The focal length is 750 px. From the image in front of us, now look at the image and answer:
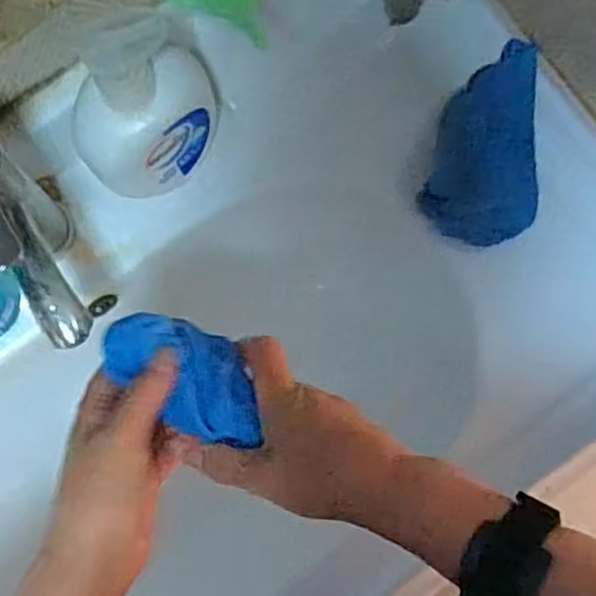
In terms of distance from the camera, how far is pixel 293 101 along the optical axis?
25.49 inches

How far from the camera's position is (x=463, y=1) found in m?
0.65

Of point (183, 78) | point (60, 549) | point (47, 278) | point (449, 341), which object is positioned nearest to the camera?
point (60, 549)

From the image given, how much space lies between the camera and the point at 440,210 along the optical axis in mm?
629

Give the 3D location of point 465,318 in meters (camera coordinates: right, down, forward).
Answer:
(0.135, 0.018, 0.610)

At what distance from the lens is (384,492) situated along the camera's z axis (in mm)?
361

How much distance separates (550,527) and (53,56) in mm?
460

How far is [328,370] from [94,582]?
31.0cm

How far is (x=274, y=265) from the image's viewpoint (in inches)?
25.38

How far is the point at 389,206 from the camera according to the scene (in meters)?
0.64

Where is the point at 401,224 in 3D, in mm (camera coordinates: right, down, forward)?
(85, -58, 635)

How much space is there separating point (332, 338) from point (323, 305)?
0.03 m

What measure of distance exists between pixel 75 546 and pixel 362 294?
0.34 meters

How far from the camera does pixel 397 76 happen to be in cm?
64.5

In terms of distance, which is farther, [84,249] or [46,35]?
[84,249]

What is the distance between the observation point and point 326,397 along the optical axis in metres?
0.42

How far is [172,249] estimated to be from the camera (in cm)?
63.3

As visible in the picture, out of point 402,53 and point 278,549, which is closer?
point 278,549

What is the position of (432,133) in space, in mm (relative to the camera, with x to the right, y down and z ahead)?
(109, -129, 637)

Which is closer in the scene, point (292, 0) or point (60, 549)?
point (60, 549)

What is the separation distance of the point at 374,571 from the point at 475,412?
150 millimetres

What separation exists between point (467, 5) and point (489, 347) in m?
0.28

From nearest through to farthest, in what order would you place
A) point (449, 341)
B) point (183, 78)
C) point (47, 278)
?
point (47, 278)
point (183, 78)
point (449, 341)
